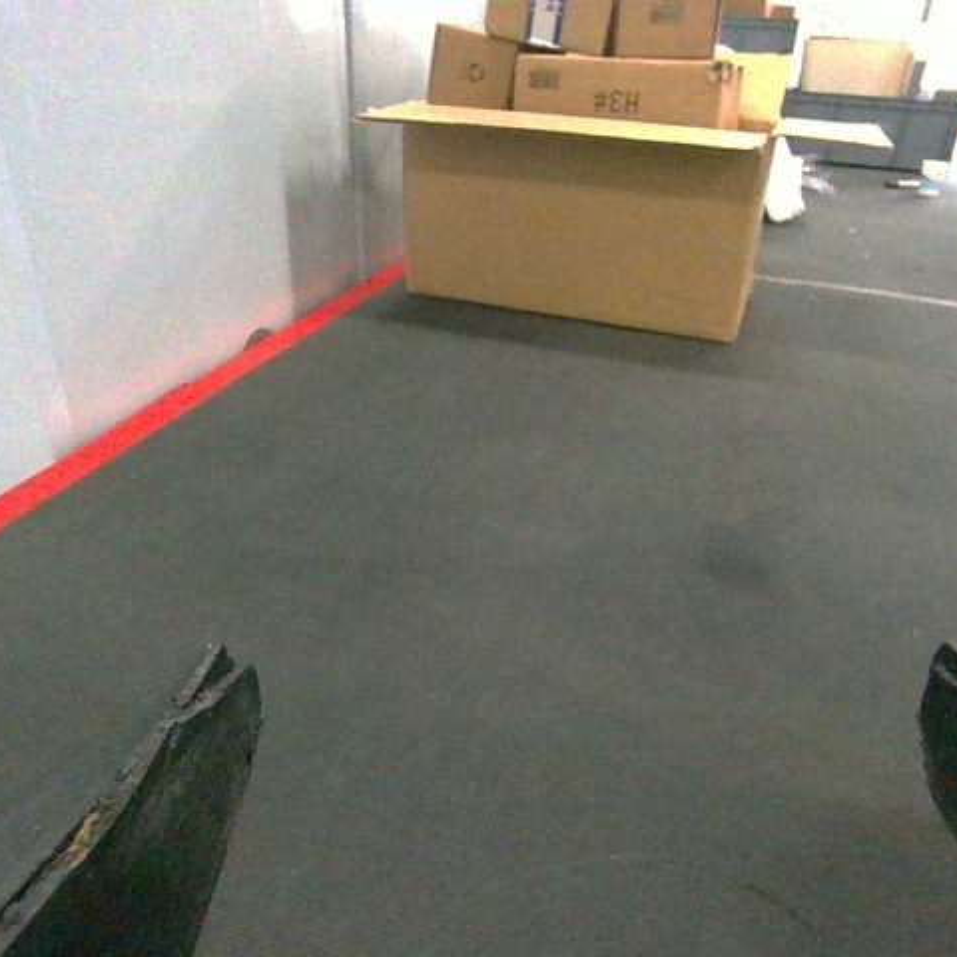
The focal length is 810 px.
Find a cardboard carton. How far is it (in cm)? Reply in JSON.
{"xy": [473, 64], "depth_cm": 101.5}
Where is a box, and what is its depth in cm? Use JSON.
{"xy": [650, 90], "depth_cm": 94.1}
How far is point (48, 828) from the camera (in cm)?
6.8
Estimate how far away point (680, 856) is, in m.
0.383
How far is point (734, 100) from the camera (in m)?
1.018
